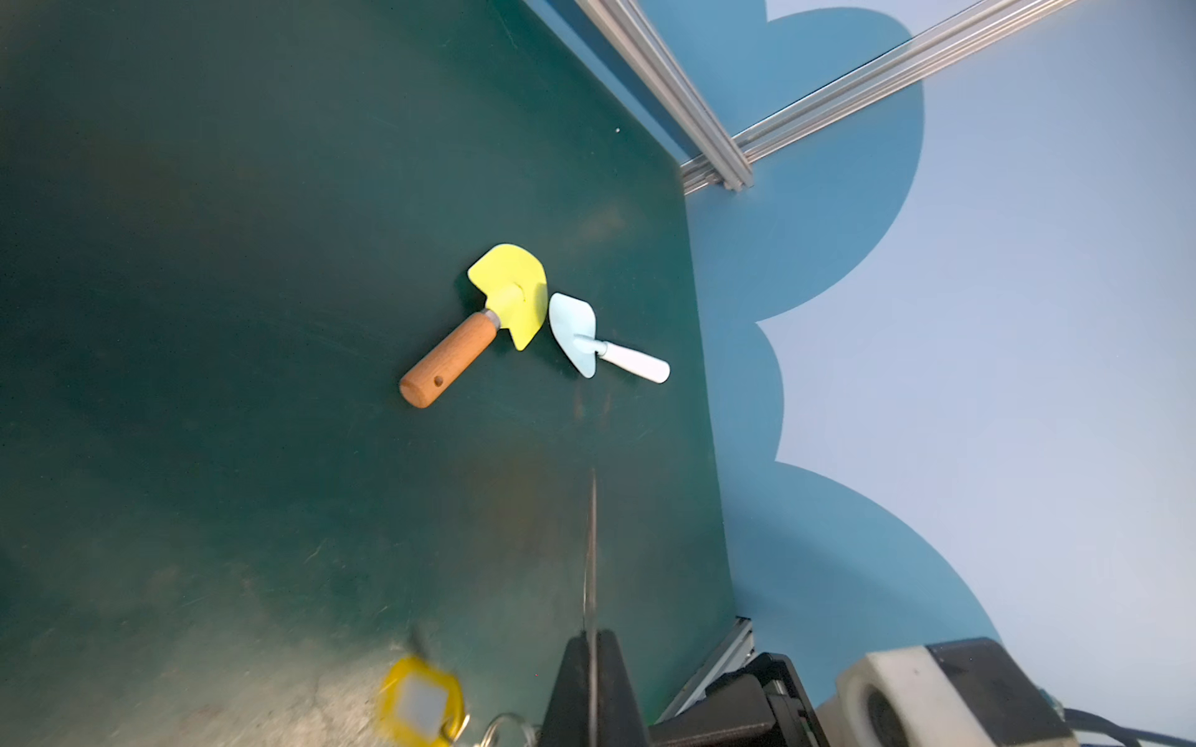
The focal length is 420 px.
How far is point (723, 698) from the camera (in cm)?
19.3
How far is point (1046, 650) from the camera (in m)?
0.486
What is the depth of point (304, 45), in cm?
24.5
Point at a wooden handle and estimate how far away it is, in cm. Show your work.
Position in the image: (467, 340)
Endpoints: (407, 400), (492, 315)
Size in the image = √((492 - 407)² + (400 - 315)²) = 120 px
True size ≈ 8.1 cm
Depth = focal length × true size / size in the image = 420 × 8.1 / 120 = 28.4 cm
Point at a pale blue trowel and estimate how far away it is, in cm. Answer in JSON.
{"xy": [570, 315], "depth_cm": 39.2}
